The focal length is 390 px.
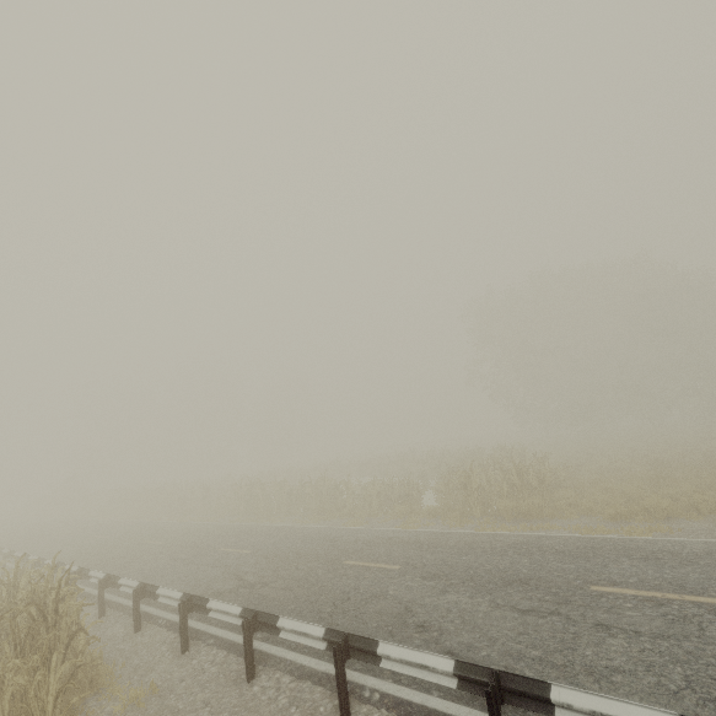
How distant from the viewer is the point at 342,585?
8.79 metres

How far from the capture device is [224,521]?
2124 cm

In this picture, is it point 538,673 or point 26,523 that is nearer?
point 538,673

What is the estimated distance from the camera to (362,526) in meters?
15.4

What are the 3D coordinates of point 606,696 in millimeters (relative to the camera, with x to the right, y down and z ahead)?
(2250, 3083, 3498)

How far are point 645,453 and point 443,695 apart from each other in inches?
869

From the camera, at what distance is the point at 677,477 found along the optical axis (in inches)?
614

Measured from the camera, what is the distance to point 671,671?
4615 mm

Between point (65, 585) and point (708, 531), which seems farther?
point (708, 531)

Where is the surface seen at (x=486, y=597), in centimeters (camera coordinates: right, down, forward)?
(237, 443, 714)

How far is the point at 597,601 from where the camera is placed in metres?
6.42

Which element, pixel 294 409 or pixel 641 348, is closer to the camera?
pixel 641 348

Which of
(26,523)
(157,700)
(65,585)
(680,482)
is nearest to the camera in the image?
(157,700)

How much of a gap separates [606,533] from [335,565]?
23.5ft

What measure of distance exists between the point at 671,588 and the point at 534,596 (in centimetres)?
216

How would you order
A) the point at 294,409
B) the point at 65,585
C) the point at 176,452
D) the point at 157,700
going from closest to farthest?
the point at 157,700, the point at 65,585, the point at 176,452, the point at 294,409

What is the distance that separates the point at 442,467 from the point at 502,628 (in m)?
18.4

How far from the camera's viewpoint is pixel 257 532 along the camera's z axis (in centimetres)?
1596

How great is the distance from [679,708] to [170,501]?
3076cm

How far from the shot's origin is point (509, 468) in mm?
16928
